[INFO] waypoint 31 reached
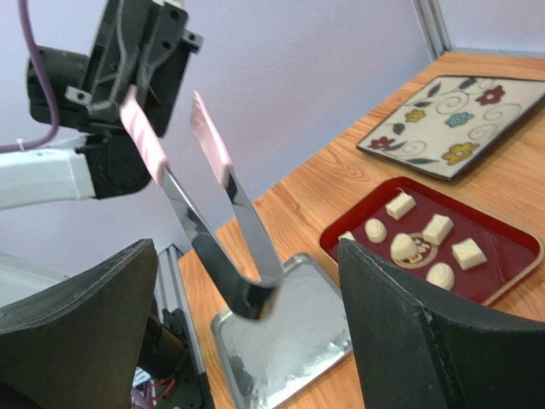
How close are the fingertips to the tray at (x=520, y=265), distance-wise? 37 centimeters
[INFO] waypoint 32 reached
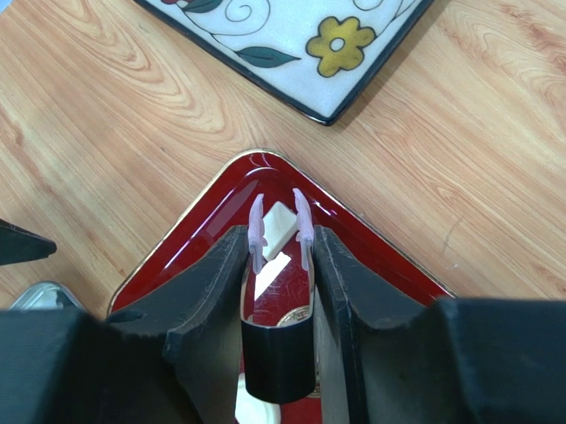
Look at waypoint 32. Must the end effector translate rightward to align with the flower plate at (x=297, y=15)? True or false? True
